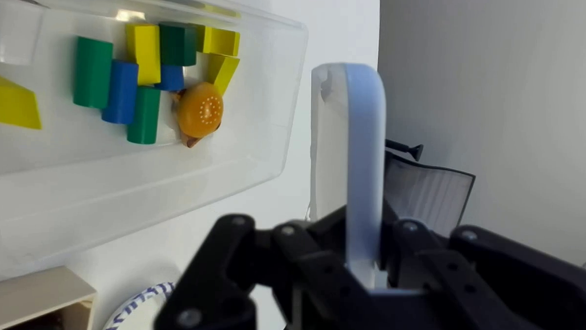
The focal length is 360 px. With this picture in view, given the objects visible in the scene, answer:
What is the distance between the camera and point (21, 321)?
30.7cm

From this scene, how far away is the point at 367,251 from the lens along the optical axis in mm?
139

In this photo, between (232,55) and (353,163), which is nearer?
(353,163)

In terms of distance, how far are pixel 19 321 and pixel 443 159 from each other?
293.0cm

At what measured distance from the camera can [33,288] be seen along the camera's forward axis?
0.35 m

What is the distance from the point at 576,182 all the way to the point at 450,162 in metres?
0.81

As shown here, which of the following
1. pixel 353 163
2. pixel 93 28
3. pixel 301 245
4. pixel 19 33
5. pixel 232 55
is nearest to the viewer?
pixel 301 245

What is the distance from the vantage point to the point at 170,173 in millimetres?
489

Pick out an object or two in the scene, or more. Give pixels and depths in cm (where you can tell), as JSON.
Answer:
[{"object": "tote", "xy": [268, 158]}, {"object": "lid", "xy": [363, 154], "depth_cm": 13.4}]

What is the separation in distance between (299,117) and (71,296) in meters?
0.51

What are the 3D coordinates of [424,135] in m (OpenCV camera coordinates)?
(1.056, -0.239, 2.876)

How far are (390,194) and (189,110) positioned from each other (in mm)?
2509

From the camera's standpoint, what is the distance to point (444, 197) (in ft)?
8.88

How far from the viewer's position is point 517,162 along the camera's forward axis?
2569mm

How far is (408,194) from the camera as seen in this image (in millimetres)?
2751

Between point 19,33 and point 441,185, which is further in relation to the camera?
point 441,185

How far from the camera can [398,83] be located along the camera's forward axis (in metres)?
2.87

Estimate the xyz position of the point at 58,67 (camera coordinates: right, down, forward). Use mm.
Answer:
(-214, -88, 331)
